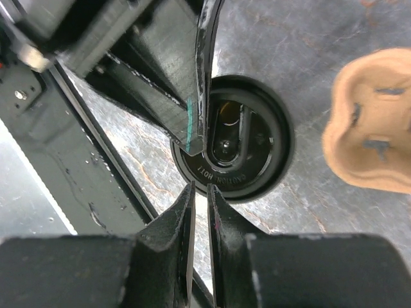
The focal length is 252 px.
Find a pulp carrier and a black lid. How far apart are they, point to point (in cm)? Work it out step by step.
Pulp carrier: at (369, 125), depth ≈ 22.4 cm
Black lid: at (263, 138), depth ≈ 15.5 cm
Offset in the image plane ≈ 11.3 cm
Depth offset = 22.4 − 15.5 = 6.9 cm
Distance = √(offset in the image plane² + depth offset²) = √(11.3² + 6.9²) = 13.2 cm
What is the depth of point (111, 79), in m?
0.130
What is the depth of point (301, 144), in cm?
24.9
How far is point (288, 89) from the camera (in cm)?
24.1
